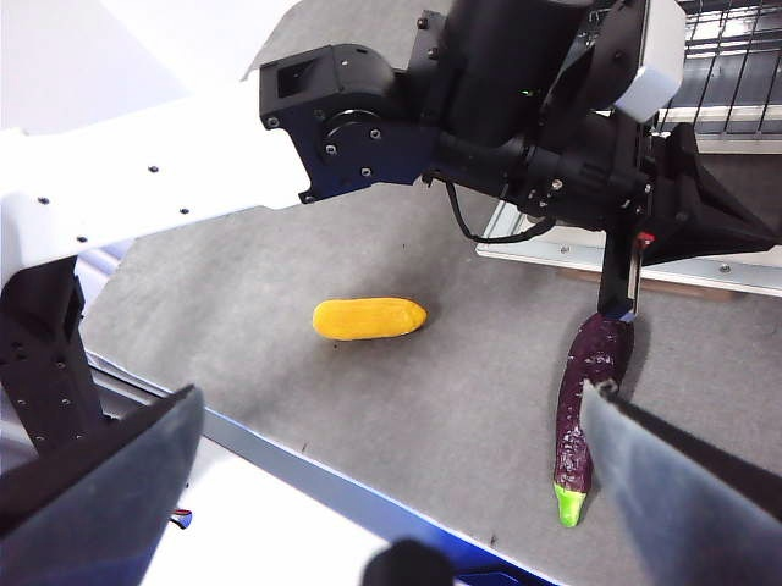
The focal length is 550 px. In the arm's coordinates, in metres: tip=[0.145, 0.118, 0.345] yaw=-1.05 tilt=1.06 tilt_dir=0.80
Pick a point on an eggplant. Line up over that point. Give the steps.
Eggplant: at (601, 350)
Spot straight below the gripper: below the picture
Gap right in the picture: about 0.033 m
Gap up in the picture: about 0.160 m
Picture right, in the arm's axes = (cos(yaw), sin(yaw)) = (cos(-1.05), sin(-1.05)) = (0.498, -0.867)
Picture up, in the arm's axes = (-sin(yaw), cos(yaw)) = (0.867, 0.498)
Move = gap right * picture right + gap up * picture up = 0.033 * (0.498, -0.867) + 0.160 * (0.867, 0.498) = (0.155, 0.051) m
Target = tip + move = (0.145, 0.118) + (0.155, 0.051) = (0.300, 0.169) m
Length of the move = sqrt(0.155^2 + 0.051^2) = 0.163 m
Already lined up (within 0.02 m)? 0.163 >= 0.02, so no
